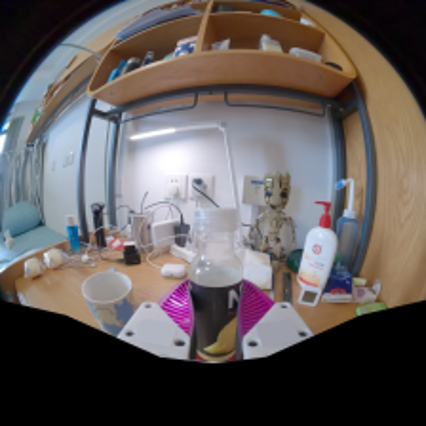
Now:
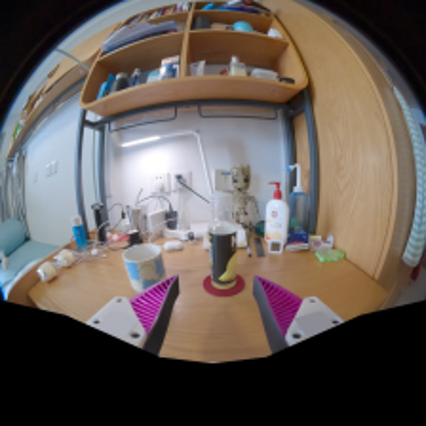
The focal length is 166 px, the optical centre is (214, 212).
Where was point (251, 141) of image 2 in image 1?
[293, 144]
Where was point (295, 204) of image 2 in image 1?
[342, 232]
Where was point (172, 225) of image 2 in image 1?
[180, 242]
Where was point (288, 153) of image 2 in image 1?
[336, 162]
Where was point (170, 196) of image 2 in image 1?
[185, 205]
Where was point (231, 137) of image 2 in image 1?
[267, 137]
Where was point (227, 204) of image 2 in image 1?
[255, 224]
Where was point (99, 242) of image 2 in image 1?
[96, 247]
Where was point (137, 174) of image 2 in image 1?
[151, 173]
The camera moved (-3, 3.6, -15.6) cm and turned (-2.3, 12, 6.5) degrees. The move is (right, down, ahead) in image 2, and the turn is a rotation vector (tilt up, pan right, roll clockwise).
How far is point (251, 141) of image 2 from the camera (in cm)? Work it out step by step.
Match in image 1: (293, 144)
Lens distortion: too large to triangulate
Depth by eye ≈ 66.5 cm
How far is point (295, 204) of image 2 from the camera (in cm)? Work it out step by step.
Match in image 1: (342, 232)
Lens distortion: too large to triangulate
Depth by eye ≈ 62.7 cm
